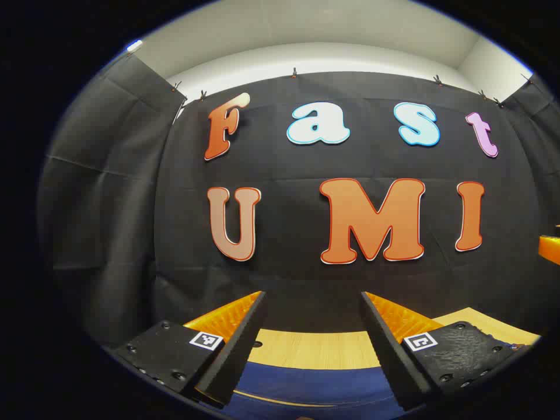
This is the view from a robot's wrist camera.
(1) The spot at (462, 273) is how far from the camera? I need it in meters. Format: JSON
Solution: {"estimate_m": 0.456}
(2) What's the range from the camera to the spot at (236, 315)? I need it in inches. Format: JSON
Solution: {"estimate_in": 4.1}
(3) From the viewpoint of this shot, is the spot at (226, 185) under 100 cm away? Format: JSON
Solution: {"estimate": true}
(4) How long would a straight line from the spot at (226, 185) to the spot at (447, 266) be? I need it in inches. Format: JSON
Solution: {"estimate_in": 39.7}
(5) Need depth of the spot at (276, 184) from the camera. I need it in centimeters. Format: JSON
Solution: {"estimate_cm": 67.6}
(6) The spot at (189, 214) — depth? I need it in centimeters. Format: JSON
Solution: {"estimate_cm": 82.1}
